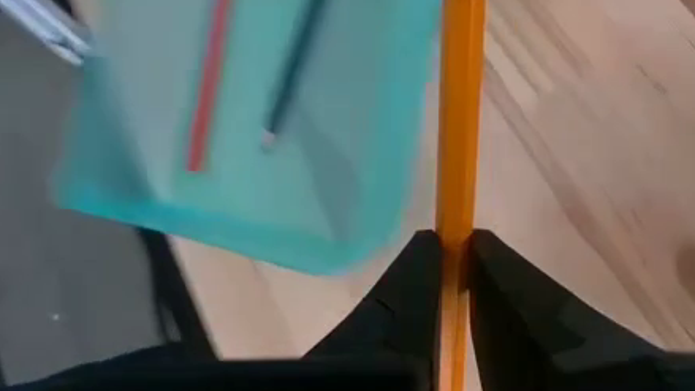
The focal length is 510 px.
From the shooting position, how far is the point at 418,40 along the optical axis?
0.898 feet

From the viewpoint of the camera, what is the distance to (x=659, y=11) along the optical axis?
219mm

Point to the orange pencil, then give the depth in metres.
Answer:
[458, 102], 0.090 metres

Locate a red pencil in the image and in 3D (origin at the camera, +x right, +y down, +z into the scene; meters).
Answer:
(212,46), at (-0.085, -0.096, 0.338)

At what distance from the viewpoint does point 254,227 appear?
31.6 centimetres

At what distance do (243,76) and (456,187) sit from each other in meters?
0.26

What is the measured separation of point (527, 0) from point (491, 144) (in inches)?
3.01

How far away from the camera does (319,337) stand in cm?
29.4

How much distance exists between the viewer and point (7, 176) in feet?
4.43

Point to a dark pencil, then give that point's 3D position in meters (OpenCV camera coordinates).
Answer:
(312, 15), at (-0.020, -0.108, 0.305)

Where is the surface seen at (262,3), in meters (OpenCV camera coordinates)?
(-0.053, -0.120, 0.322)

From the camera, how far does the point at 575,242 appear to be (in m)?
0.23

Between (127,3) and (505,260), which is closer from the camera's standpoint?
(505,260)

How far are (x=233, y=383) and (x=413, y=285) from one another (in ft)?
0.15

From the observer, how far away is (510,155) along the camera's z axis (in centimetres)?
24.9

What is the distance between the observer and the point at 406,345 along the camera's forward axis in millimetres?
61

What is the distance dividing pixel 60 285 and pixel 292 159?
3.704 feet

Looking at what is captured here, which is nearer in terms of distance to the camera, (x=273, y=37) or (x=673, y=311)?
(x=673, y=311)

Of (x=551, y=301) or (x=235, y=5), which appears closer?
(x=551, y=301)

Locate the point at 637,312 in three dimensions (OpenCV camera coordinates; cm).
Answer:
(13.0, 5.3, 21.9)
